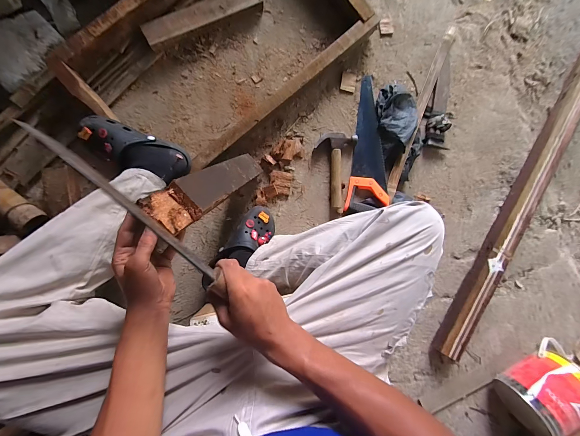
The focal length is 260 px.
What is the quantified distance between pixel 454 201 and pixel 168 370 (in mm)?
819

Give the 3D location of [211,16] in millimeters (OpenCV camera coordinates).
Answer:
(-217, -557, 711)

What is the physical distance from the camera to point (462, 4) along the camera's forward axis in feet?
2.671

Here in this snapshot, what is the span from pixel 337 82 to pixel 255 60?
253mm

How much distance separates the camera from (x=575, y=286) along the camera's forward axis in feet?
2.518

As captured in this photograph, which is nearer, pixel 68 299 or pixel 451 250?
pixel 68 299

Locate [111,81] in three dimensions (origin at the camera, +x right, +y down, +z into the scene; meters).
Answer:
(-0.506, -0.385, 0.727)

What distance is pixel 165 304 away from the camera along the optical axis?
0.364 meters

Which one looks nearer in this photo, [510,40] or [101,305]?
[101,305]

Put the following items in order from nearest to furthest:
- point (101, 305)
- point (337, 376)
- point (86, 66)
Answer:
point (337, 376)
point (101, 305)
point (86, 66)

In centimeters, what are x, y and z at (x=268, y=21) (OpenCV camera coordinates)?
(-6.4, -58.7, 76.7)

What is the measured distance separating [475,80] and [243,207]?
2.633 ft

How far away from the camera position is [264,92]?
753mm

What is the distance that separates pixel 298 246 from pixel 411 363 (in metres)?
0.518

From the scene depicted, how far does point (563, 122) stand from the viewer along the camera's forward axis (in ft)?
2.389

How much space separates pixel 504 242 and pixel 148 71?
1.120 meters

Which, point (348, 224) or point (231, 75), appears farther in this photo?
point (231, 75)

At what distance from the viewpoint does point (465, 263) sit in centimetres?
75.4

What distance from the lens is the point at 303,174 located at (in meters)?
0.748

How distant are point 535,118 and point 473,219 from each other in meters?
0.395

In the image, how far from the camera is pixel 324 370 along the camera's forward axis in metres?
0.317

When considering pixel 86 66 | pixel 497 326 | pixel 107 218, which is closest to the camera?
pixel 107 218

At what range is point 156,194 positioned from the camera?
377mm
